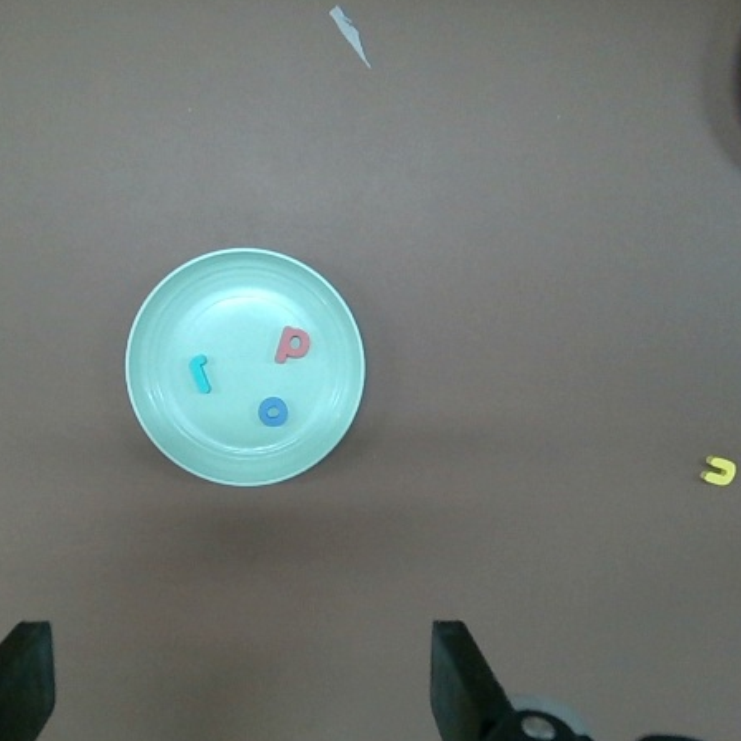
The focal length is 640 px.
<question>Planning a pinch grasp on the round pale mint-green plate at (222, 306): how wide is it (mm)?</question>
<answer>197 mm</answer>
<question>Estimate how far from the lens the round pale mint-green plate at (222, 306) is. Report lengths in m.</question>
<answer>0.542 m</answer>
